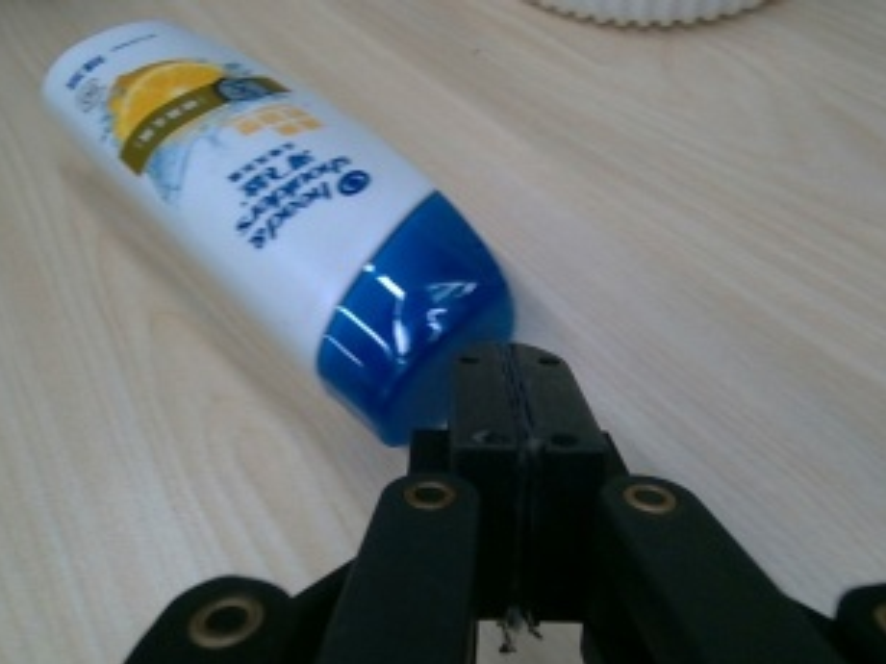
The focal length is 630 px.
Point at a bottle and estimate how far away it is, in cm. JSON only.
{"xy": [336, 246], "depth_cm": 13.6}
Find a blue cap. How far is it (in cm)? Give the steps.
Location: (425, 304)
Endpoints: (352, 408), (483, 244)
Span in pixels = √((483 − 352)² + (408 − 244)²) = 210 px
Physical span ≈ 4.6 cm
Distance from the camera = focal length × physical span / span in pixels = 630 × 4.6 / 210 = 13.8 cm
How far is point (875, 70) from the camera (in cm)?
18.7
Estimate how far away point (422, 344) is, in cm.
12.8
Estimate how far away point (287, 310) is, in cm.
13.8
